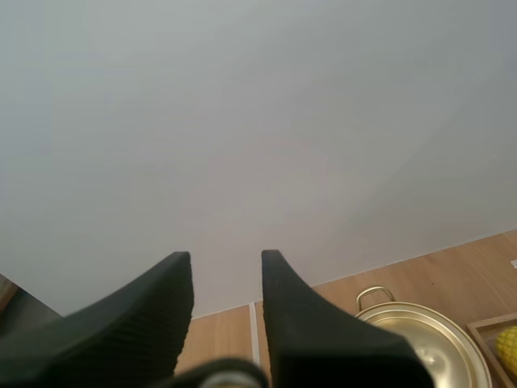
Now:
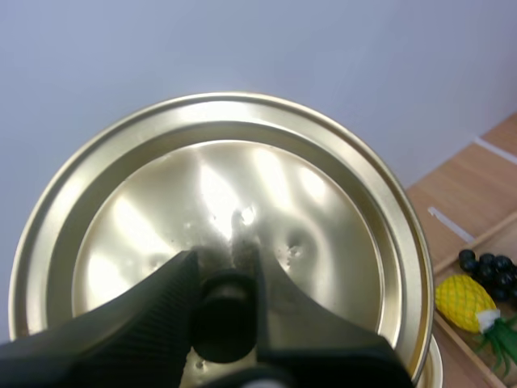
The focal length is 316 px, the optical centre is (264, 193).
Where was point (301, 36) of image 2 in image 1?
[427, 46]
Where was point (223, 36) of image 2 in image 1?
[360, 30]
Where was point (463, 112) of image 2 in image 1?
out of view
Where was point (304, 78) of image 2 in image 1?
[418, 85]
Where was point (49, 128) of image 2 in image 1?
[206, 70]
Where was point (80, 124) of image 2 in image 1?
[228, 72]
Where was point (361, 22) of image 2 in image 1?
[490, 46]
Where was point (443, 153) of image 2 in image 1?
out of view
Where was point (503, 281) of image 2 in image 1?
out of view
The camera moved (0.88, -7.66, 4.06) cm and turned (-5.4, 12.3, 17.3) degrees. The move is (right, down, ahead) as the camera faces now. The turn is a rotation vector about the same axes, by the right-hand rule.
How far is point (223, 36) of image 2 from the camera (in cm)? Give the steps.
Same point in image 1: (360, 30)
Lens distortion: small
Without the rotation = (360, 30) rotated by (5.4, -12.3, -17.3) degrees = (236, -17)
Shift in y = -17 - 36 = -53 px
Pixels from centre = -17 - 193 = -210 px
Depth = (focal length * move down - pixels from centre * move ahead) / shift = (316 * (-7.66) - (-210) * 4.06) / (-53) = (-2420.56 - (-852.6)) / (-53) = -1567.96 / (-53) = 29.6 cm
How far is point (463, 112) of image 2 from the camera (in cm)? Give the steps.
Same point in image 1: out of view, so can't triangulate
Depth ≈ 51.5 cm
